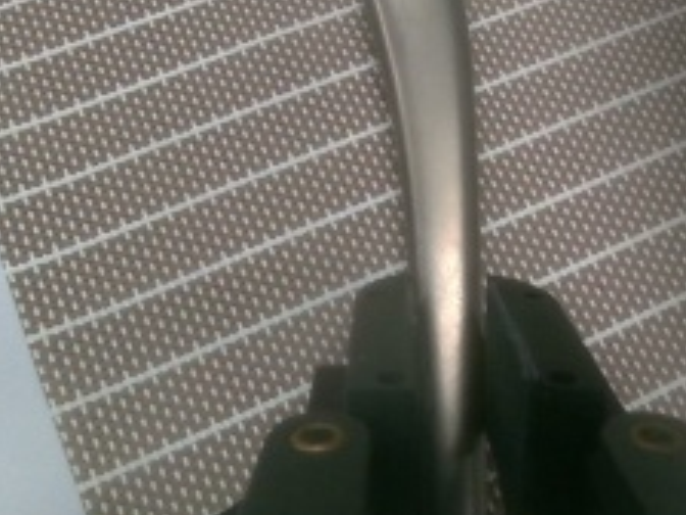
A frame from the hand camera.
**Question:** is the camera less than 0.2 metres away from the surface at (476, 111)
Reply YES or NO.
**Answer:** YES.

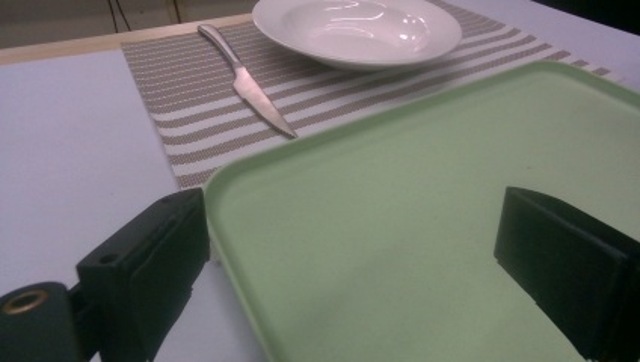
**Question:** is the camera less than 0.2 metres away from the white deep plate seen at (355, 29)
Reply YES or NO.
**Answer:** NO.

